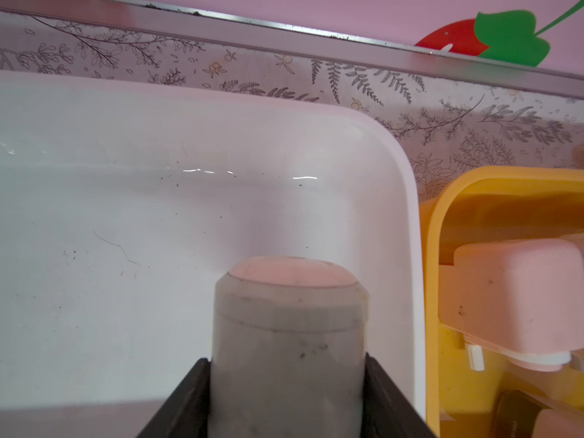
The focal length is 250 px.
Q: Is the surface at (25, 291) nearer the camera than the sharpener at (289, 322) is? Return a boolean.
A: false
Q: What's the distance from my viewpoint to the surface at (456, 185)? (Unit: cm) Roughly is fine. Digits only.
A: 15
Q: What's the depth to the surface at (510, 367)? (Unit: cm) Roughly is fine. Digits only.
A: 22
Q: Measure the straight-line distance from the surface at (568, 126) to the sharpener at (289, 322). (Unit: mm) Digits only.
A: 366
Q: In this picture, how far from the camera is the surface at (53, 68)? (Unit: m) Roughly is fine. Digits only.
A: 0.19
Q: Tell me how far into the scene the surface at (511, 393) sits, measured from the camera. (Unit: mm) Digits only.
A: 214
